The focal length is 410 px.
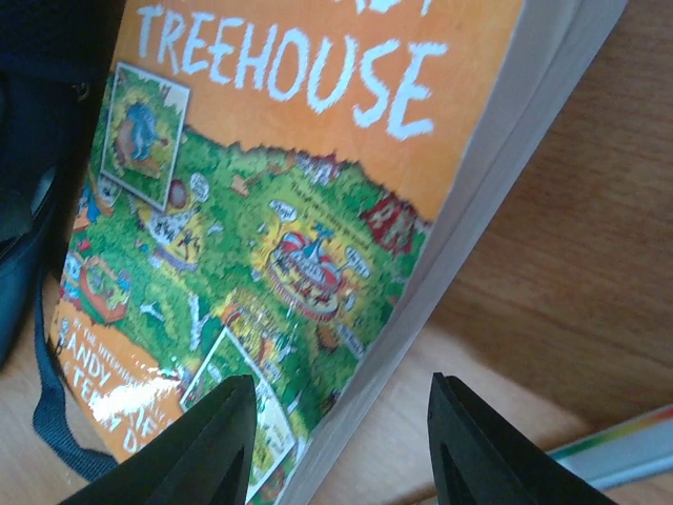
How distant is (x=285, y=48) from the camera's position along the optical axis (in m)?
0.096

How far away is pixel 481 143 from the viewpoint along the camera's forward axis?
7.6 centimetres

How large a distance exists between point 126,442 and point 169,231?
0.085m

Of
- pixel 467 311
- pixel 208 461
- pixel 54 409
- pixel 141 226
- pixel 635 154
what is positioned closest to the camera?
pixel 208 461

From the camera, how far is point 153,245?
133 millimetres

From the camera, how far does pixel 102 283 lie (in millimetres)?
151

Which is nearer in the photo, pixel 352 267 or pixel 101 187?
pixel 352 267

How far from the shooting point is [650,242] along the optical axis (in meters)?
0.086

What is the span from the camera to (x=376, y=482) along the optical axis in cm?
12.7

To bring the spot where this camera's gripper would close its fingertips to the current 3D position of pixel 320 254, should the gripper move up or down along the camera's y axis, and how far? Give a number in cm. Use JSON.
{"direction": "up", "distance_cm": 3.3}

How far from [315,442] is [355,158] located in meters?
0.069

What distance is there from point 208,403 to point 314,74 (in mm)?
72

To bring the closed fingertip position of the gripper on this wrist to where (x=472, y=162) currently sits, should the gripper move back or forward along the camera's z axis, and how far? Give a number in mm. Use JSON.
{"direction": "back", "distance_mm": 18}

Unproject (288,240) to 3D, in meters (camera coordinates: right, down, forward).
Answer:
(-0.012, -0.003, 0.100)

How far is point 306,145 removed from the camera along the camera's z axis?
0.095 m

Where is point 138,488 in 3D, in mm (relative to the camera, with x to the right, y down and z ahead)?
(-25, 30, 51)

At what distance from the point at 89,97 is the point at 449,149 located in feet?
0.519

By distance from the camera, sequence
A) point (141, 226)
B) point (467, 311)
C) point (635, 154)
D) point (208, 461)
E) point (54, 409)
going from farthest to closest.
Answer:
point (54, 409), point (141, 226), point (467, 311), point (635, 154), point (208, 461)

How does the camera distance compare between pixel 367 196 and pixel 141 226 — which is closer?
pixel 367 196

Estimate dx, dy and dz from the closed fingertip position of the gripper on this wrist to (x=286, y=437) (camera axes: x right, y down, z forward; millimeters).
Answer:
(-14, 13, 9)

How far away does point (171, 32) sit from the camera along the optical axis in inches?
4.66

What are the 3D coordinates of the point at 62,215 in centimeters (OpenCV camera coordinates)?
(-12.9, -1.7, 19.2)

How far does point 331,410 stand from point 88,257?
0.377 ft

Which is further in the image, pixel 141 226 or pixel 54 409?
pixel 54 409

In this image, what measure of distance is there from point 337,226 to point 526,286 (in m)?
0.048

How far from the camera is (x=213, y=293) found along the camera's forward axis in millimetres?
118

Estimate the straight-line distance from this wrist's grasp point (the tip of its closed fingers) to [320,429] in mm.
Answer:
11
